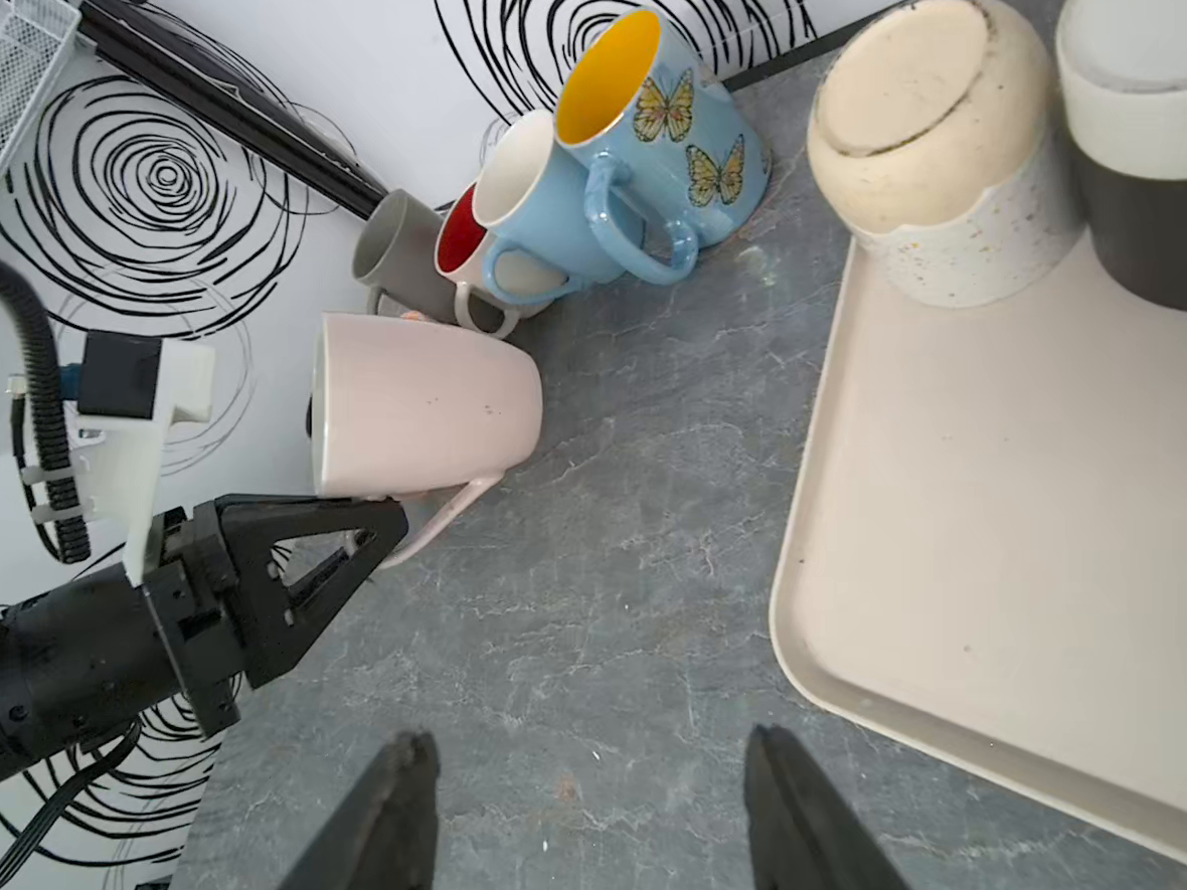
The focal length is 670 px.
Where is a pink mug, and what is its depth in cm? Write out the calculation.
Pixel: (427, 399)
Endpoints: (311, 435), (525, 458)
Apparent size = sqrt((525 - 311)^2 + (458 - 435)^2) = 215 px
Real size: about 9.9 cm
Distance from the camera = focal length * real size / apparent size = 670 * 9.9 / 215 = 30.9 cm
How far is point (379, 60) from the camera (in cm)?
65.9
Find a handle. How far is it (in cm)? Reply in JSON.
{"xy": [608, 169], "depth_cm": 36.7}
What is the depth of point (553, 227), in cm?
44.0
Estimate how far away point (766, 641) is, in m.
0.313
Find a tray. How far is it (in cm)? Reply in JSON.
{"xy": [1178, 563], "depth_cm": 21.9}
